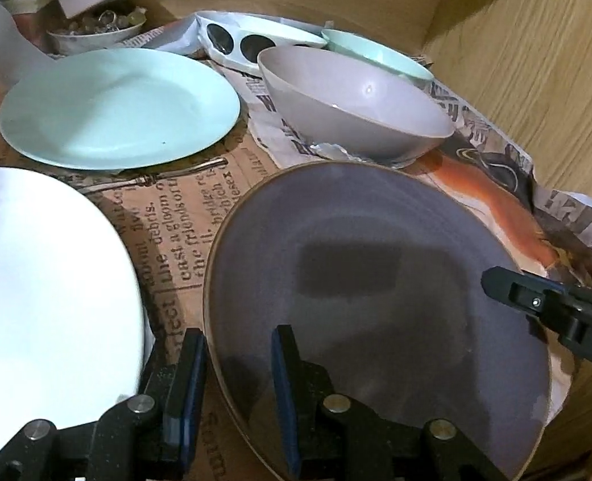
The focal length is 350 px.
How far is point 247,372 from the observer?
0.123 m

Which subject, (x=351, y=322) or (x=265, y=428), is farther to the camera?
(x=351, y=322)

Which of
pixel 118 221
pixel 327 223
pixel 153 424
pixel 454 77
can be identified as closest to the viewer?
pixel 153 424

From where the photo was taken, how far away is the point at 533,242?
27.5 cm

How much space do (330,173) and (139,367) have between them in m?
0.141

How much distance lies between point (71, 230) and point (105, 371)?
0.070m

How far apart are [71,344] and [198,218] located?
0.305 feet

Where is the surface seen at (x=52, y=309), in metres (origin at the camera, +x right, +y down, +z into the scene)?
(-0.101, 0.029, 0.118)

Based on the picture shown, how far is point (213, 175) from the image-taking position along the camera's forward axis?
0.206 meters

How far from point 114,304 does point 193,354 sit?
41 mm

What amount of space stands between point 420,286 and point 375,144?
0.296 ft

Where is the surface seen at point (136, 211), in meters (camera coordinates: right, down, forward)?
(-0.084, -0.016, 0.171)

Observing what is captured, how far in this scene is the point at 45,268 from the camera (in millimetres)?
126

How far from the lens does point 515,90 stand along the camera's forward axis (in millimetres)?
343

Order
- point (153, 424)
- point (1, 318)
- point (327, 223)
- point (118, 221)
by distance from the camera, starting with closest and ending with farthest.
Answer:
1. point (153, 424)
2. point (1, 318)
3. point (118, 221)
4. point (327, 223)

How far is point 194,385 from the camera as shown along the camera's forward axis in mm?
87

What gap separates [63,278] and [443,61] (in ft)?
1.765

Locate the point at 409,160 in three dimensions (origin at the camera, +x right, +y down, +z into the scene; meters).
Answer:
(0.084, -0.058, 0.242)

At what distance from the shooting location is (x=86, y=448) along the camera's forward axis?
0.060 metres

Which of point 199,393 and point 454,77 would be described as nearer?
point 199,393

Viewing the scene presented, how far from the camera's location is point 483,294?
19.1 centimetres

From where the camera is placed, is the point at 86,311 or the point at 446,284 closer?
the point at 86,311

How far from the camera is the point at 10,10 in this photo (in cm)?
17.7
